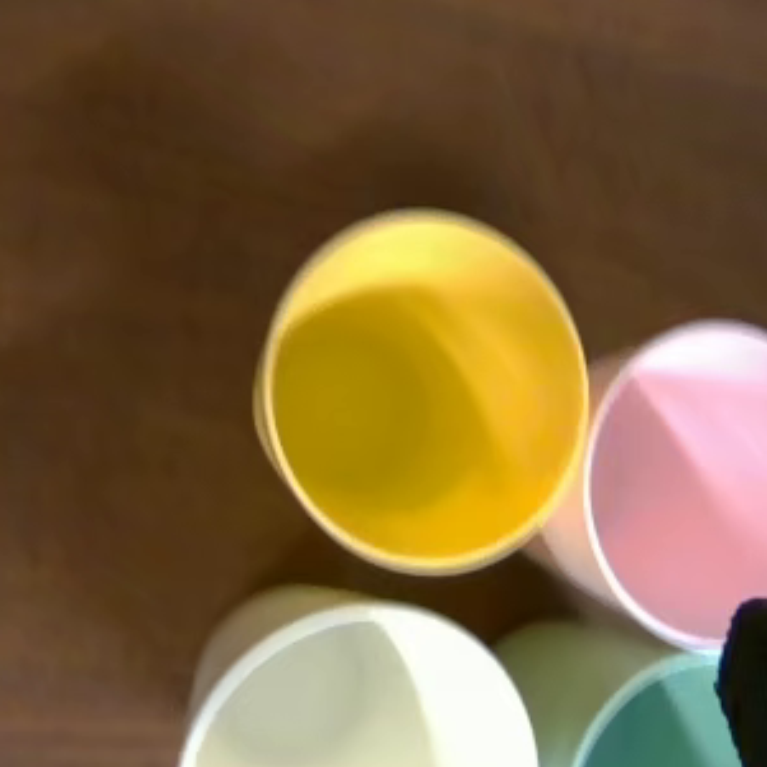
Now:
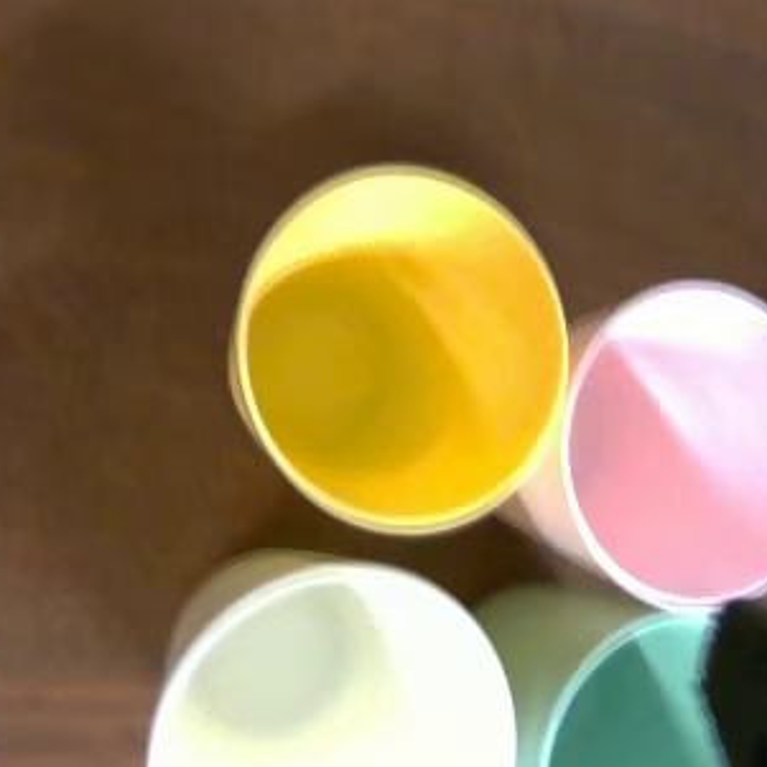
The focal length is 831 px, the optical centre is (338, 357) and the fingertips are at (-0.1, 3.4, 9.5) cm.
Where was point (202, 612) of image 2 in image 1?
[228, 648]
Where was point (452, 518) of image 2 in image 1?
[474, 559]
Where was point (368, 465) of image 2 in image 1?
[390, 505]
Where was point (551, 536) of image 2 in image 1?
[574, 574]
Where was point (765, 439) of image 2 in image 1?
out of view
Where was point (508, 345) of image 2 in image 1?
[528, 386]
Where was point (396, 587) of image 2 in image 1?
[418, 626]
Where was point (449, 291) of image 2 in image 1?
[470, 333]
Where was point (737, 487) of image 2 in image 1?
[761, 526]
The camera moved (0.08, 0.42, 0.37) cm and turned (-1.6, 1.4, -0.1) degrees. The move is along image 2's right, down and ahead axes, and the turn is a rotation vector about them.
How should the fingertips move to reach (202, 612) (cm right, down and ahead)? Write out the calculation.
Match in image 1: (228, 648)
Lens distortion: small
With the camera's turn undone = (228, 648) rotated by (1.6, -1.4, 0.1) degrees = (208, 623)
Disparity in y = 623 - 612 = 11 px
Pixels from centre = 623 - 357 = 266 px
Depth = (focal length * move down - pixels from centre * move ahead) / disparity = (831 * 0.42 - 266 * 0.37) / 11 = (349.02 - 98.42) / 11 = 250.6 / 11 = 22.8 cm
Right of the camera = (x - centre x) * depth / focal length = (202 - 338) * 22.8 / 831 = -3.7 cm
Down from the camera = (y - centre y) * depth / focal length = (612 - 357) * 22.8 / 831 = 7.0 cm
From the fingertips = (right, down, depth) - fingertips = (-3.7, 7.0, 22.8) - (-0.1, 3.4, 9.5) = (-3.6, 3.6, 13.3) cm
Between the fingers? no
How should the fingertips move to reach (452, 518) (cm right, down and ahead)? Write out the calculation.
Match in image 1: (474, 559)
Lens distortion: small
With the camera's turn undone = (474, 559) rotated by (1.6, -1.4, 0.1) degrees = (452, 534)
Disparity in y = 534 - 518 = 16 px
Pixels from centre = 534 - 357 = 177 px
Depth = (focal length * move down - pixels from centre * move ahead) / disparity = (831 * 0.42 - 177 * 0.37) / 16 = (349.02 - 65.49) / 16 = 283.53 / 16 = 17.7 cm
Right of the camera = (x - centre x) * depth / focal length = (452 - 338) * 17.7 / 831 = 2.4 cm
Down from the camera = (y - centre y) * depth / focal length = (518 - 357) * 17.7 / 831 = 3.4 cm
From the fingertips = (right, down, depth) - fingertips = (2.4, 3.4, 17.7) - (-0.1, 3.4, 9.5) = (2.5, 0.0, 8.2) cm
Between the fingers? no
